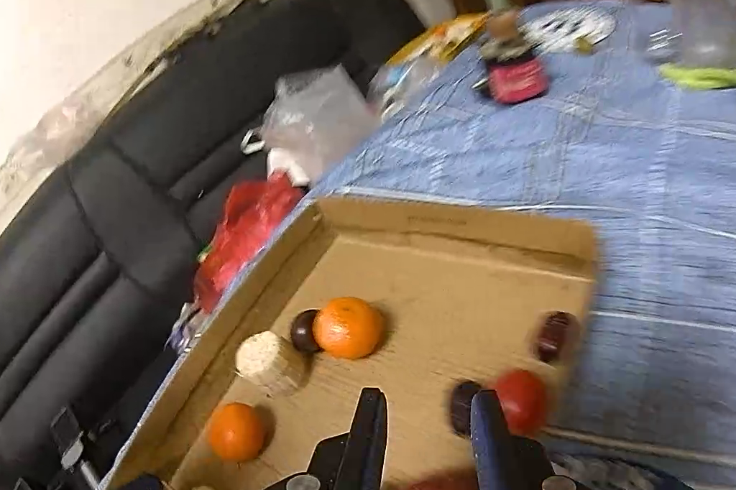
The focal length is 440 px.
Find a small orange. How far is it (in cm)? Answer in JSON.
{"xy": [348, 327], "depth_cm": 23.0}
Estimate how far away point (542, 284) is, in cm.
24.0
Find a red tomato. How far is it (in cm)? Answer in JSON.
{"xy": [520, 389], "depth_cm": 17.9}
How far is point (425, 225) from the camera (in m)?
0.271
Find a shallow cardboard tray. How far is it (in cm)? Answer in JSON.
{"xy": [464, 282], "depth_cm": 25.9}
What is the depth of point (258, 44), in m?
0.933
